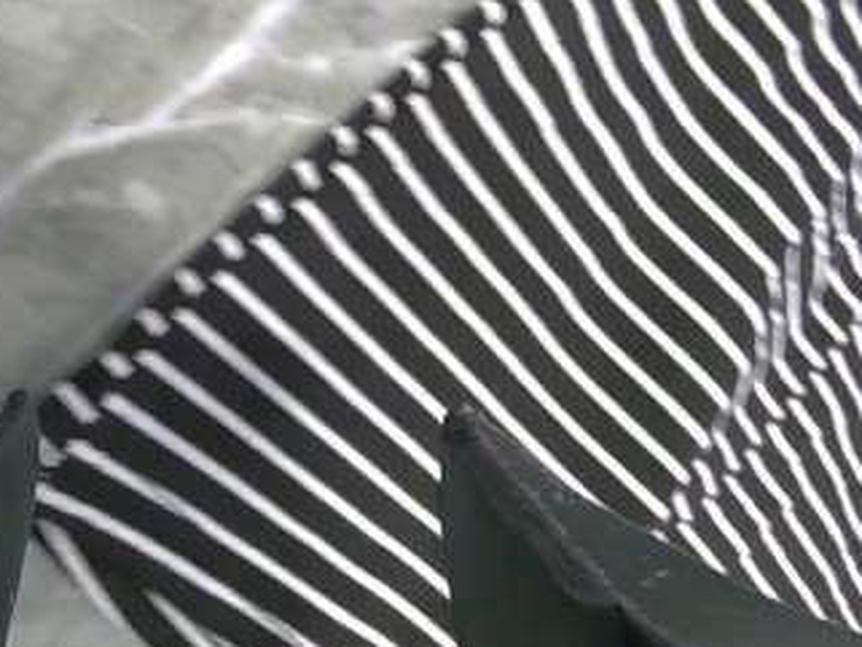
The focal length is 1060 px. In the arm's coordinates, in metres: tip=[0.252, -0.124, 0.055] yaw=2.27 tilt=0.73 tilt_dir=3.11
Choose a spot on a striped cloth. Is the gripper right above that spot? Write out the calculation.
Striped cloth: at (750, 202)
Spot straight below the gripper: (111, 323)
Offset right in the image ~ 0.167 m
Offset up in the image ~ 0.002 m
Image right, in the arm's axes = (cos(yaw), sin(yaw)) = (cos(2.27), sin(2.27)) = (-0.644, 0.765)
Image up, in the arm's axes = (-sin(yaw), cos(yaw)) = (-0.765, -0.644)
Move = offset right * image right + offset up * image up = 0.167 * (-0.644, 0.765) + 0.002 * (-0.765, -0.644) = (-0.109, 0.126) m
Goal = tip + move = (0.252, -0.124) + (-0.109, 0.126) = (0.143, 0.002) m
Distance to move = sqrt((-0.109)**2 + 0.126**2) = 0.167 m
Lined up (within 0.02 m)? 0.167 >= 0.02, so no
